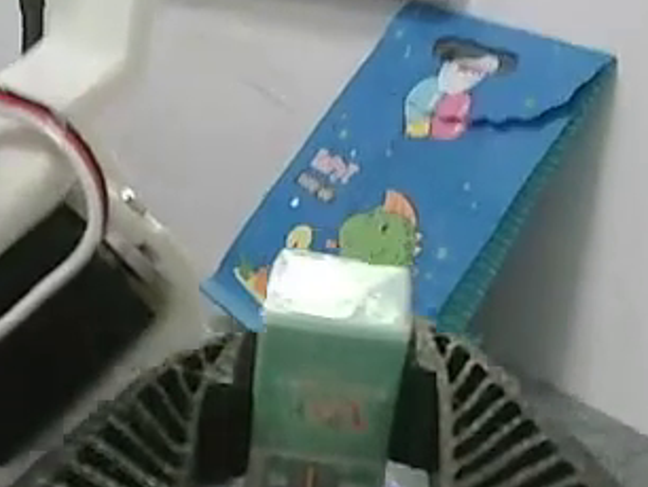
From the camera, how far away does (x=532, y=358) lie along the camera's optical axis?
0.627 metres

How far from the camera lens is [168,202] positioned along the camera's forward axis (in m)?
1.037

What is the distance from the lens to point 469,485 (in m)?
0.097

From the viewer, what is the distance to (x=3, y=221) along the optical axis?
14.5cm

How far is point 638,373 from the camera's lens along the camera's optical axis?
1.842ft

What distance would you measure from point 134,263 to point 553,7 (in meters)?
0.499

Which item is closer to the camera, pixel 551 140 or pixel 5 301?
pixel 5 301

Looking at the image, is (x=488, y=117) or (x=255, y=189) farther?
(x=255, y=189)

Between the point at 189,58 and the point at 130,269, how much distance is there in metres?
0.864

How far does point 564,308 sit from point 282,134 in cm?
34.3

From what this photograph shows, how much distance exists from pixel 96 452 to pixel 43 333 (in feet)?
0.179

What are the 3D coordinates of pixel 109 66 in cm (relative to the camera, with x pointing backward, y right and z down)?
(-15.3, -3.4, -2.8)

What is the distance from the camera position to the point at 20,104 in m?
0.150

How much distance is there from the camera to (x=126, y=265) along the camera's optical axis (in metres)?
0.152

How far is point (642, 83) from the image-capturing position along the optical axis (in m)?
0.542

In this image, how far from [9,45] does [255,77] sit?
0.700 meters

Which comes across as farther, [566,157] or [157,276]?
[566,157]

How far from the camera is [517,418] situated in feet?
0.346

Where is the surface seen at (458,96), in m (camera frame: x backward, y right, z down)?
(-0.613, 0.088, -0.096)

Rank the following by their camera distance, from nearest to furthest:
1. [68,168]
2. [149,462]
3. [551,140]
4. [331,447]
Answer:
[149,462] → [331,447] → [68,168] → [551,140]

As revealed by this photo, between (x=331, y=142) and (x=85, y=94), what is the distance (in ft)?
1.720

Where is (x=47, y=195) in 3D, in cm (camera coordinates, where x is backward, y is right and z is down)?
(-14.6, -4.1, -0.7)

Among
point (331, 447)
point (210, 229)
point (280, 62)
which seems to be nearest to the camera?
point (331, 447)
